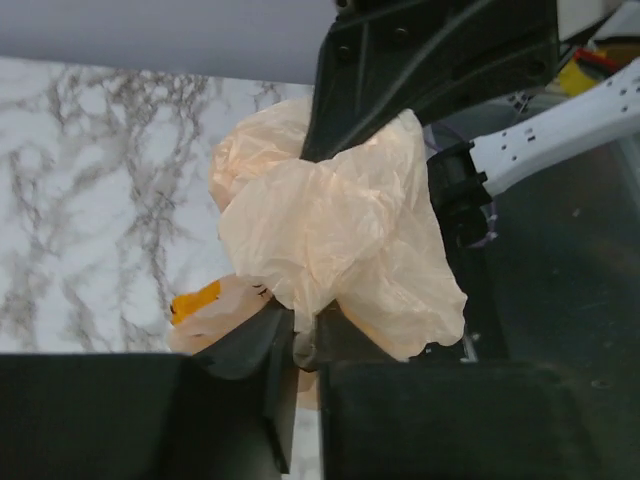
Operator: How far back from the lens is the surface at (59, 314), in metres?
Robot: ~0.453 m.
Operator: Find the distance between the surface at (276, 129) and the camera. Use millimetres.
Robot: ~179 mm.
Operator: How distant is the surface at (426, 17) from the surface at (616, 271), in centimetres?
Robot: ~66.6 cm.
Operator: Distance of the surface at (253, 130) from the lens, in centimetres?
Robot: ~17.7 cm.
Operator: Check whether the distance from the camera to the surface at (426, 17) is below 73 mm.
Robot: No.
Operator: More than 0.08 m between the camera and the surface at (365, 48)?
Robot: Yes.
